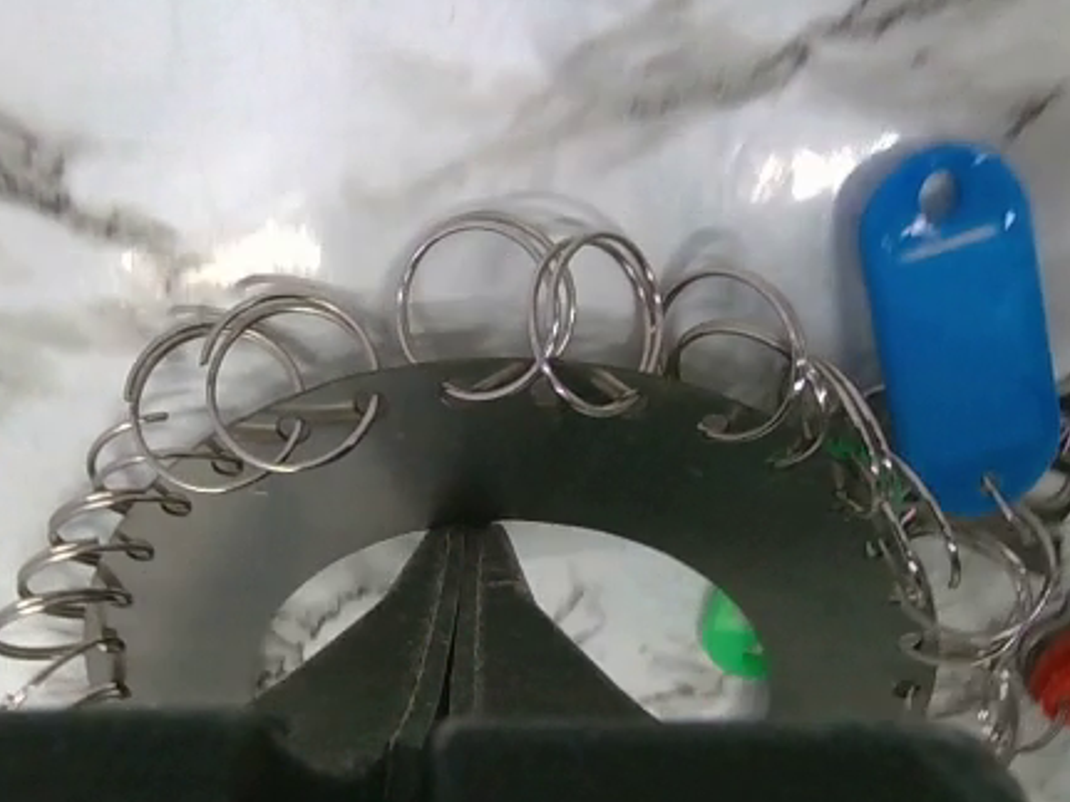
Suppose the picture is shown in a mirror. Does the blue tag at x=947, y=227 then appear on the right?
no
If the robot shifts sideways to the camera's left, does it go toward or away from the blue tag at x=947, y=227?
away from
